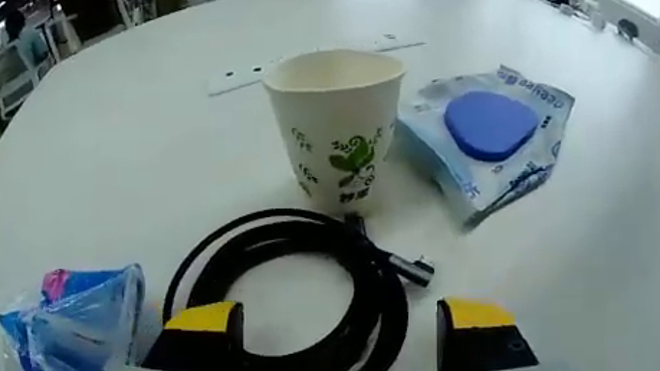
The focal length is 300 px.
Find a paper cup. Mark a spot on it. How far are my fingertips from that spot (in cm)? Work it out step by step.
Where the fingertips would meet: pixel (334, 286), depth ≈ 12.4 cm
Paper cup: pixel (332, 98), depth ≈ 12.3 cm
Forward = object depth - fingertip depth = 12.3 - 12.4 = -0.1 cm
Right of the fingertips ≈ -0.1 cm
Down from the fingertips ≈ -8.0 cm
Straight-line distance = √(forward² + right² + down²) = √((-0.1)² + (-0.1)² + (-8.0)²) = 8.0 cm
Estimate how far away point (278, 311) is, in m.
0.14
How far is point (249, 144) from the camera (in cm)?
23.4
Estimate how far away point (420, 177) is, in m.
0.20
